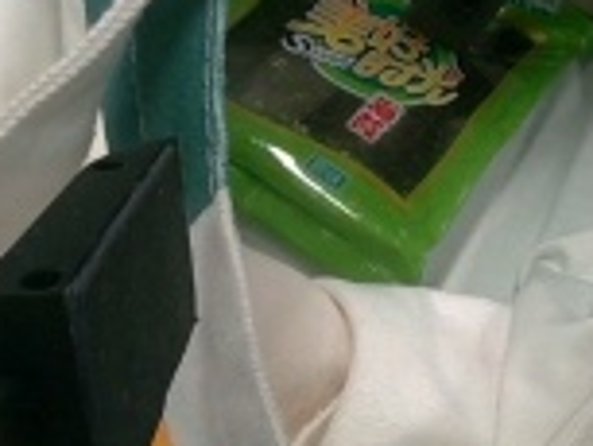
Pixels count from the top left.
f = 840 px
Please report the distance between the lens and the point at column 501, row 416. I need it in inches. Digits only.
7.2
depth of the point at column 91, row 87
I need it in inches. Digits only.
4.7
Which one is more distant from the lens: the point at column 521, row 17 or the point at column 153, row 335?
point at column 521, row 17
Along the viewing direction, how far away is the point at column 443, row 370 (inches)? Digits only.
7.5
